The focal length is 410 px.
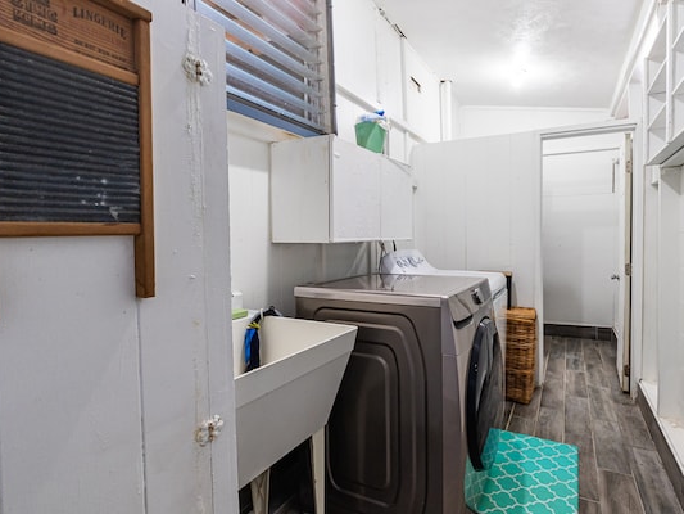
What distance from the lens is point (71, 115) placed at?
59 centimetres

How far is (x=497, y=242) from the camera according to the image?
3225 millimetres

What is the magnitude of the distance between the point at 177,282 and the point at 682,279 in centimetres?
265

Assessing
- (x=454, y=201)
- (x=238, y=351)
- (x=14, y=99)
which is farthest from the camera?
(x=454, y=201)

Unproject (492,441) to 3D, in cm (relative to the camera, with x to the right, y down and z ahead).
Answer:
(72, 88, 190)

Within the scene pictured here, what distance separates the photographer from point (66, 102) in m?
0.58

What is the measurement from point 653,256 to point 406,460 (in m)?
2.41

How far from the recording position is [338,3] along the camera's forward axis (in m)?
2.38

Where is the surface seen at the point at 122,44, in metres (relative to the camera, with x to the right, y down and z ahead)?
(-0.33, -0.32, 0.64)

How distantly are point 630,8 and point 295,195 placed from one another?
2.60 meters

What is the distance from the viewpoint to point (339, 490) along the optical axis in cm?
170

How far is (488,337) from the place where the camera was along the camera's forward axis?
1.81 meters

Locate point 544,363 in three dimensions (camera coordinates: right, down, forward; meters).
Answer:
(1.89, 0.99, 3.68)

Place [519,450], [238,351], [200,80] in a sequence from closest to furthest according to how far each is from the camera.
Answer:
1. [200,80]
2. [238,351]
3. [519,450]

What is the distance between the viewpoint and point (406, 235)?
8.35 feet

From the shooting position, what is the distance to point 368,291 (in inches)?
65.6

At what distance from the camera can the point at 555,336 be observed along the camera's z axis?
4.78m

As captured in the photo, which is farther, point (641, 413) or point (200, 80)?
point (641, 413)

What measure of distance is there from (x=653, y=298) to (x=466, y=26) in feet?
7.76

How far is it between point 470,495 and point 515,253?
6.57 ft

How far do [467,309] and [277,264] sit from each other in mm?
903

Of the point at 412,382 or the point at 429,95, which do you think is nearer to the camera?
the point at 412,382

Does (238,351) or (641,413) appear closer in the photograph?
(238,351)
